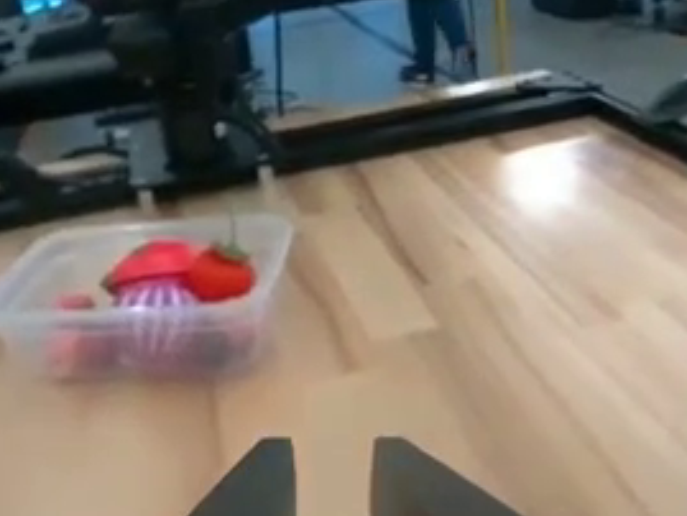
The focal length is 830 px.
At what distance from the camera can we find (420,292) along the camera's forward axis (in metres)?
0.528

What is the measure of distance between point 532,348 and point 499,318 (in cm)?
3.7

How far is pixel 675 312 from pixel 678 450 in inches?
4.80

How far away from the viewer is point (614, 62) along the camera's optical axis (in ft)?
13.284

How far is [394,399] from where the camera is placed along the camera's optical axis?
1.394 ft

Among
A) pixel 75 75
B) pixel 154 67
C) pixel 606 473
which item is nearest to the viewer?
pixel 606 473

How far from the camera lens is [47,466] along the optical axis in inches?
15.82

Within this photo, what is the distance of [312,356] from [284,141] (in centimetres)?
34.9

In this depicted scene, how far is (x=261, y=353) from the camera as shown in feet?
1.570

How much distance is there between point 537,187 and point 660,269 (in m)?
0.154

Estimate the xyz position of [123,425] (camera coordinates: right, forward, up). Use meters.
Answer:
(-0.118, 0.428, -0.089)

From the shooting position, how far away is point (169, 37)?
2.210ft

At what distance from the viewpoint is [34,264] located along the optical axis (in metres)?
0.513

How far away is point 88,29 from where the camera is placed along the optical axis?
1074 mm

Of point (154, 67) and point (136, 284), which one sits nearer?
point (136, 284)

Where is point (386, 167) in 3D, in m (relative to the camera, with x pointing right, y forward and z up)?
(0.035, 0.738, 0.078)

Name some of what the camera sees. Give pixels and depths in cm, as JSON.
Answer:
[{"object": "tub", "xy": [144, 297], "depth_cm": 45.2}]

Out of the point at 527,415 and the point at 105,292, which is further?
the point at 105,292
